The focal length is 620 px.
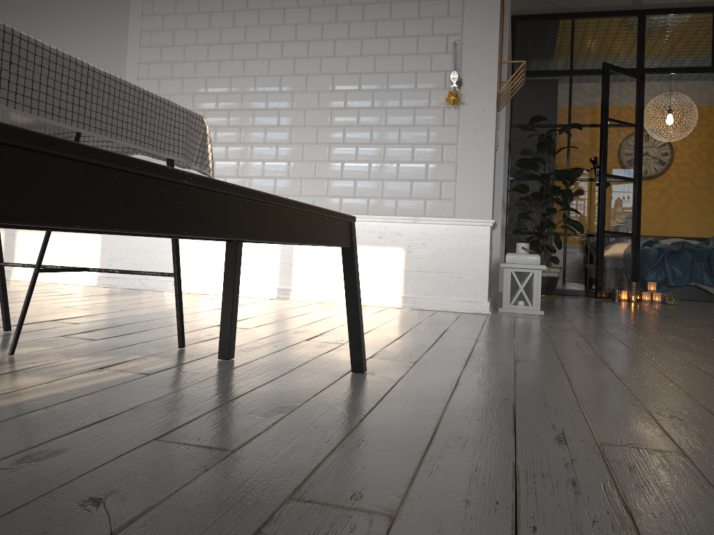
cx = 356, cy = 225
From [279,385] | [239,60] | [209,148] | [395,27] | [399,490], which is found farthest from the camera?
[239,60]

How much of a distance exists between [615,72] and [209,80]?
158 inches

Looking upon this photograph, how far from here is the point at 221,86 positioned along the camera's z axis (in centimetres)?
441

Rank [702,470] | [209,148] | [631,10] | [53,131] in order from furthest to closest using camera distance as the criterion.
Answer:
[631,10] > [53,131] > [209,148] > [702,470]

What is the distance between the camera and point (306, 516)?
822 millimetres

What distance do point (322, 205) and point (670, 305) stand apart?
3521mm

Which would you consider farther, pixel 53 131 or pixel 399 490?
pixel 53 131

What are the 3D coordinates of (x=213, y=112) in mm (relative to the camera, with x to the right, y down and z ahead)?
(-1026, -809, 4416)

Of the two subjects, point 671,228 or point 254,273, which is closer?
point 254,273

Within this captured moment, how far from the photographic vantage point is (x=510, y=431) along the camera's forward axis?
1275 millimetres

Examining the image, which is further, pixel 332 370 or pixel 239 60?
pixel 239 60

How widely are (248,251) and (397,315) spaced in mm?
1294

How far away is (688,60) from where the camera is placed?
6256 mm

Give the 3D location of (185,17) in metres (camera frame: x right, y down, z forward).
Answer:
(-1.25, -1.52, 4.51)

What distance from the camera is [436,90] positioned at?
403 centimetres

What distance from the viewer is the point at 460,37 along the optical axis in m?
4.01

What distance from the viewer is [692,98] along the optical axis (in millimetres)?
8663

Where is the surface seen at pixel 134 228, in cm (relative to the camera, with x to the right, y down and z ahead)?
(-27, 0, 75)

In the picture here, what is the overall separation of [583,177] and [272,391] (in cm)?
563

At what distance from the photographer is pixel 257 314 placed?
3211 millimetres

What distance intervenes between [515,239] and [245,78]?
11.6 feet

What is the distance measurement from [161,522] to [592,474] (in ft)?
2.29

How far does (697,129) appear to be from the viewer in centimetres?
863
